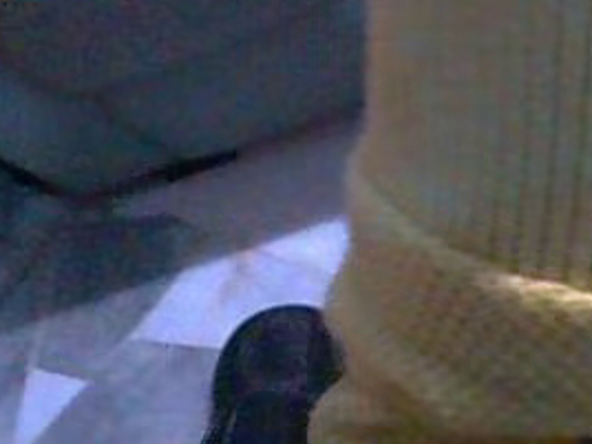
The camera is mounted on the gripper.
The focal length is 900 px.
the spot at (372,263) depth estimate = 6 centimetres
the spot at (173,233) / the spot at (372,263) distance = 101 centimetres
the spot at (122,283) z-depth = 107 centimetres
